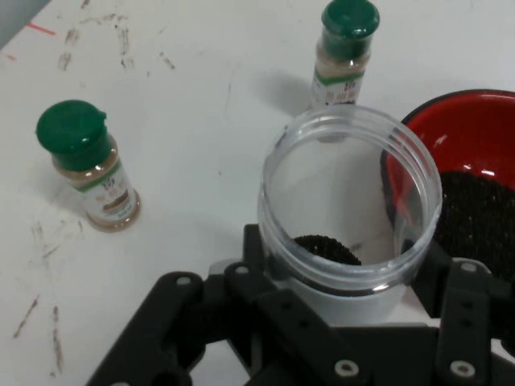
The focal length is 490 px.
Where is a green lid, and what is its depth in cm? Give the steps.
Location: (72, 132)
Edges: (67, 100), (79, 170)
Span in the image = sqrt((79 - 67)^2 + (170 - 100)^2) = 71 px
Physical span ≈ 4.0 cm
Distance from the camera = focal length * physical span / span in the image = 490 * 4.0 / 71 = 27.6 cm
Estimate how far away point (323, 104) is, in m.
0.361
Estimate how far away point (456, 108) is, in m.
0.334
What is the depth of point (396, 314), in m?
0.319
